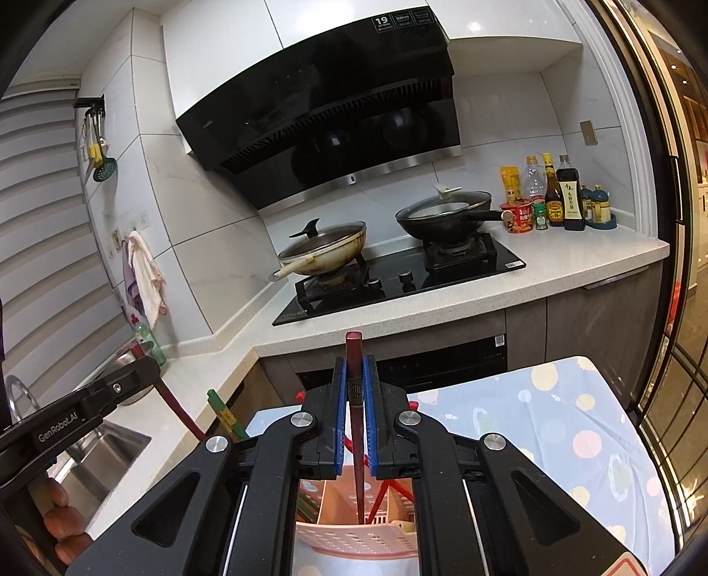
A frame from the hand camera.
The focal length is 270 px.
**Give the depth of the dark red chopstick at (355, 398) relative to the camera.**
11.5 cm

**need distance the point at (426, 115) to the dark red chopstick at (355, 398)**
97.5 cm

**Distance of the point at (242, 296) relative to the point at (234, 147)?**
53.4 cm

